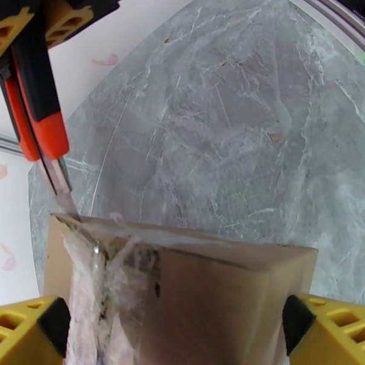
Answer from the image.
<question>Tell me whether the jaws would still fall short of the blade seen at (65, 195) once pushed 8.1 cm along their axis.</question>
<answer>nope</answer>
<question>How far do I shift left or right to line up with the utility knife seen at (39, 108)? Tell me briefly.</question>
<answer>5.8 cm to the left, approximately.</answer>
<question>Along the line the hand is pointing, how far ahead of the fingertips does the utility knife seen at (39, 108) lie? Tell me briefly.</question>
<answer>3.5 cm in the pointing direction.</answer>
<question>Which way is the blade seen at (65, 195) from the gripper, left or right? Answer in a sentence.</question>
<answer>That's left.</answer>
<question>The utility knife seen at (39, 108): does the gripper go up or down in its camera picture to point straight at it? Answer in a sentence.</question>
<answer>Go up to aim at the utility knife seen at (39, 108).</answer>
